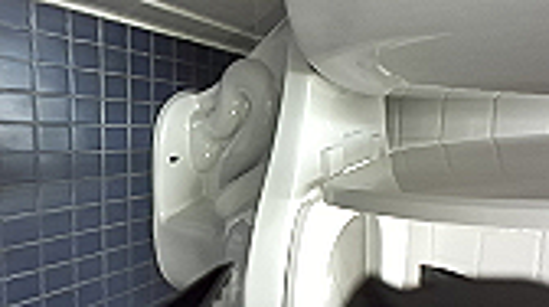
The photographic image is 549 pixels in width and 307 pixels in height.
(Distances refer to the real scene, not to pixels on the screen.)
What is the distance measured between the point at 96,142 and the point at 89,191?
3.97 inches

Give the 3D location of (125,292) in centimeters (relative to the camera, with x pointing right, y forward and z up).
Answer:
(-32.2, 64.9, -29.1)

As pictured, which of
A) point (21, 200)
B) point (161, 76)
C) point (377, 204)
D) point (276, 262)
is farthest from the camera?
point (161, 76)

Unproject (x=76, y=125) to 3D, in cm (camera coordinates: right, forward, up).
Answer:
(-38.1, 57.4, 7.0)

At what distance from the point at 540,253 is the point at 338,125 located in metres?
0.403

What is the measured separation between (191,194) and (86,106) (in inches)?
11.49

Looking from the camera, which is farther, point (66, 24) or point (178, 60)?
point (178, 60)

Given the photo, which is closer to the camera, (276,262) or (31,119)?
(276,262)

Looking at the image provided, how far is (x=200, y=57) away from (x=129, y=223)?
0.455 meters

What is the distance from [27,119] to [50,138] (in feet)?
0.153

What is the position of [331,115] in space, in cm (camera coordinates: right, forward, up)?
(8.3, 39.8, 6.2)

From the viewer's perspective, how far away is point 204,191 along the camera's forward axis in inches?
29.04

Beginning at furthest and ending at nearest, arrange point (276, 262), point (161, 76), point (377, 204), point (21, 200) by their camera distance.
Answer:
point (161, 76) → point (21, 200) → point (276, 262) → point (377, 204)

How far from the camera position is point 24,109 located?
514mm

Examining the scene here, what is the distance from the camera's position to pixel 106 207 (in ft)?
2.021

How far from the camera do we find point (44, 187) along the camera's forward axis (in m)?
0.536

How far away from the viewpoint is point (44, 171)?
53.4 cm

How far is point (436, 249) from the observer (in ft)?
1.883

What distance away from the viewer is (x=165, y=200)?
0.686 metres

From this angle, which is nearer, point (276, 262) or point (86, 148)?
point (276, 262)

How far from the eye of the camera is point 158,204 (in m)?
0.686

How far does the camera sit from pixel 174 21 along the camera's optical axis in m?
0.705

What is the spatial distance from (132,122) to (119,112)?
0.111ft
